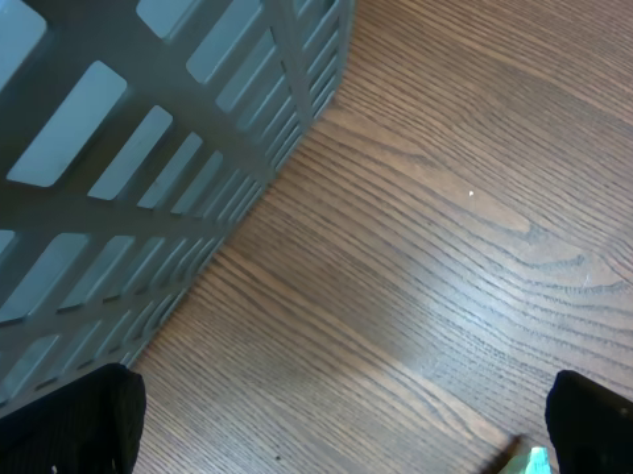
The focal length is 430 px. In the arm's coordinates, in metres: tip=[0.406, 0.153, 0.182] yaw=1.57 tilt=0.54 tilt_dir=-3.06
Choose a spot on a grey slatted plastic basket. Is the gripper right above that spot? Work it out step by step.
Grey slatted plastic basket: at (115, 157)
Where the gripper would land: (352, 314)
Gap right in the picture ≈ -0.059 m
Gap up in the picture ≈ 0.055 m
Picture right, in the arm's axes = (cos(yaw), sin(yaw)) = (cos(1.57), sin(1.57)) = (0.001, 1.000)
Picture up, in the arm's axes = (-sin(yaw), cos(yaw)) = (-1.000, 0.001)
Move = gap right × picture right + gap up × picture up = -0.059 × (0.001, 1.000) + 0.055 × (-1.000, 0.001) = (-0.055, -0.059) m
Goal = tip + move = (0.406, 0.153) + (-0.055, -0.059) = (0.351, 0.094) m
Distance to move = √((-0.055)² + (-0.059)²) = 0.081 m
Lined up (within 0.02 m)? 0.081 ≥ 0.02, so no
